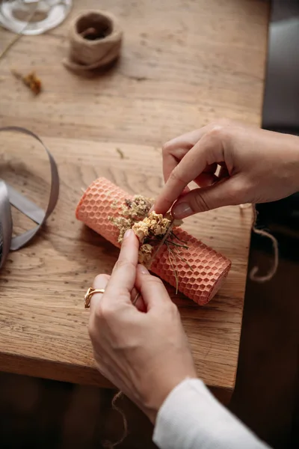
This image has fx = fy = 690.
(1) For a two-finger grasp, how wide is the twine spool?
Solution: Around 54 mm.
